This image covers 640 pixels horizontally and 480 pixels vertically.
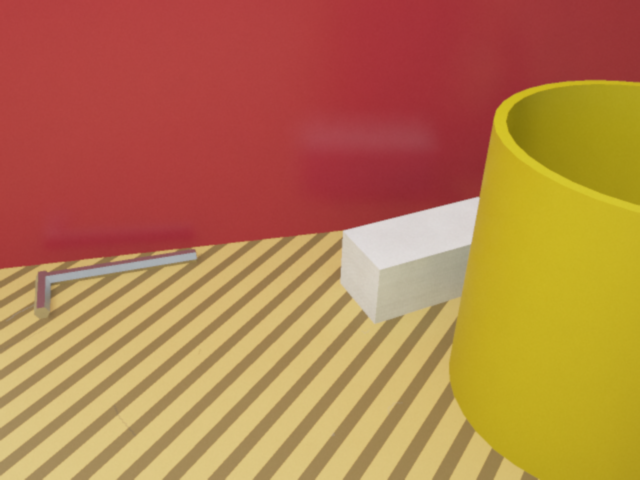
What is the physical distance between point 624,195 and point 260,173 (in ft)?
0.423

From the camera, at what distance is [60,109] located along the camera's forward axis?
0.718 ft

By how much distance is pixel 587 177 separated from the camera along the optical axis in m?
0.204

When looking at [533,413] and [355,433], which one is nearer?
[533,413]

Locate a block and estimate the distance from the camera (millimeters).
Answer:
(408,260), 217 millimeters

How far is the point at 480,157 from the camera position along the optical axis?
10.67 inches

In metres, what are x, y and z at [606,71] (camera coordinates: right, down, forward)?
(0.117, -0.069, 0.263)

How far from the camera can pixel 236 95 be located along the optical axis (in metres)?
0.231

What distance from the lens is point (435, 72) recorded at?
24.5cm

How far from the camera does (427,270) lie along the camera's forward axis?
0.223 m

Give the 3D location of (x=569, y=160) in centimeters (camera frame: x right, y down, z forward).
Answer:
(7.8, -2.5, 20.0)

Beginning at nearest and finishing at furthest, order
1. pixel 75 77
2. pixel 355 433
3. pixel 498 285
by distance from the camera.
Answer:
pixel 498 285
pixel 355 433
pixel 75 77

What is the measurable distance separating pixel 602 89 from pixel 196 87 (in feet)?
0.432

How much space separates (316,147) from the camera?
0.250 meters

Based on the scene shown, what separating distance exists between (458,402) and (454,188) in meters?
0.110

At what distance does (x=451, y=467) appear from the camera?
0.578 feet

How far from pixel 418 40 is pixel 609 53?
83mm

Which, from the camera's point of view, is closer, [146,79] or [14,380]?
[14,380]
